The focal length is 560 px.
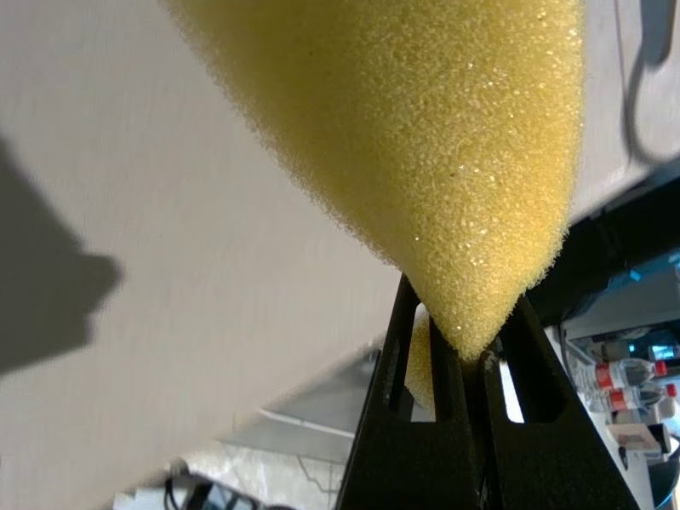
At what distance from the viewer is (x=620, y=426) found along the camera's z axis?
1393 mm

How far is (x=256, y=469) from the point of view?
1.527 metres

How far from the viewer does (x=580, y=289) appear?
48.8 cm

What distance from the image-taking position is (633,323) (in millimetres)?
1129

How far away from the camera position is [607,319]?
117.4 cm

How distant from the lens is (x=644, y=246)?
450 millimetres

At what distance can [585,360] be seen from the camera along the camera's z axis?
1257 millimetres
